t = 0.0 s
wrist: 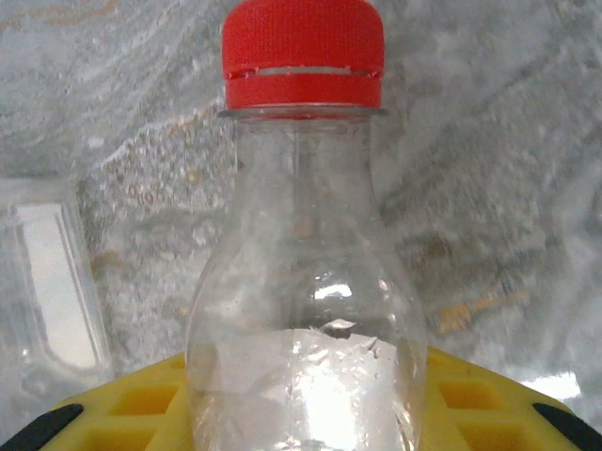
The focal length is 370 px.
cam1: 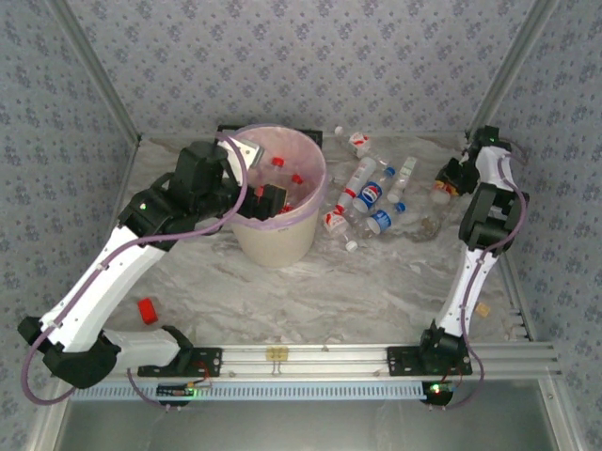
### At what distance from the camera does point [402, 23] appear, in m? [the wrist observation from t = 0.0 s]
0.092 m.

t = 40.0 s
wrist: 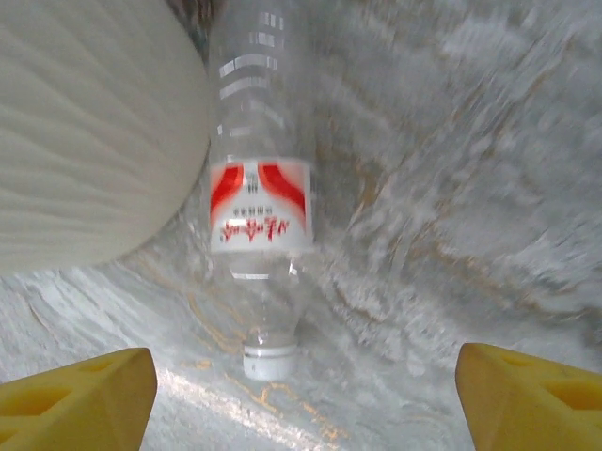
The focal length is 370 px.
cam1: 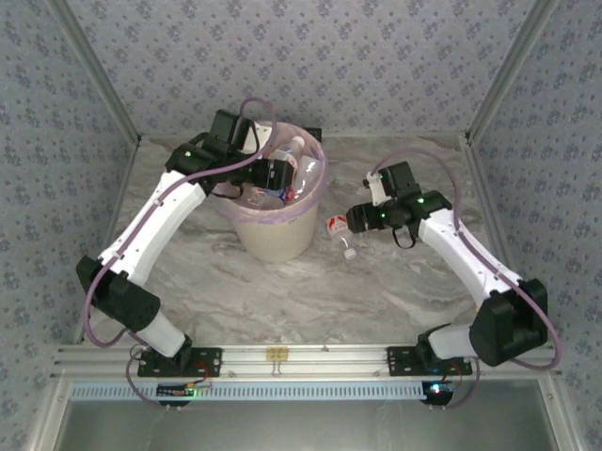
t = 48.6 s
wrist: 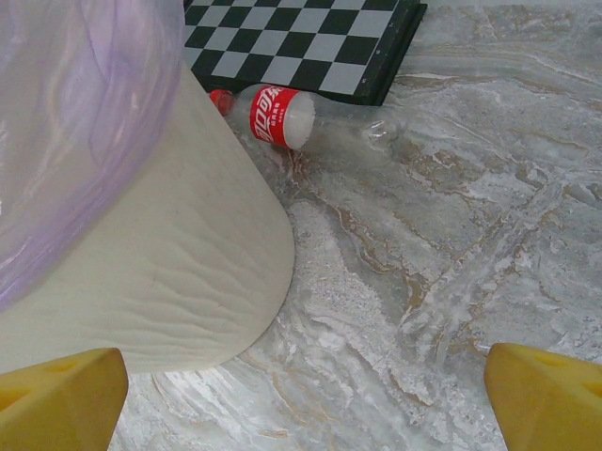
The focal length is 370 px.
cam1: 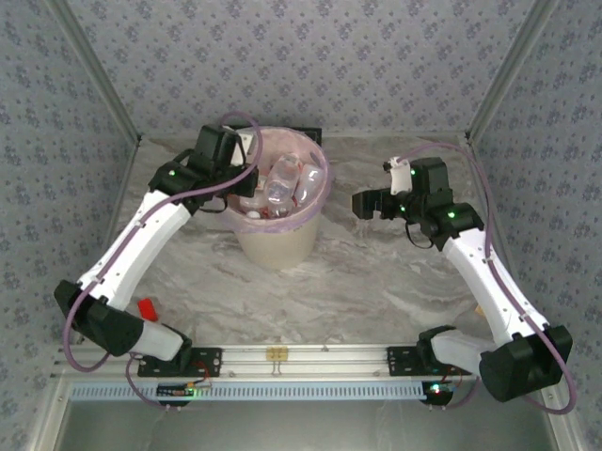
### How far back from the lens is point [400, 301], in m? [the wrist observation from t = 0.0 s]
0.070 m.

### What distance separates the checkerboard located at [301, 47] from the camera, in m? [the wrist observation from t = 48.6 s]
0.432 m.

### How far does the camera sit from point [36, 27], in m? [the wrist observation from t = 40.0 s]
0.122 m.

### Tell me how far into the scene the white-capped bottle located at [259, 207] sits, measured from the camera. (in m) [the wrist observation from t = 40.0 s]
0.192 m.

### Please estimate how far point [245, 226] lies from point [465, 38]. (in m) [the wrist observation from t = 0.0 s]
0.071 m.

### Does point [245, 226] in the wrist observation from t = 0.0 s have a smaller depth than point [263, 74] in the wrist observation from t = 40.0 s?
Yes.

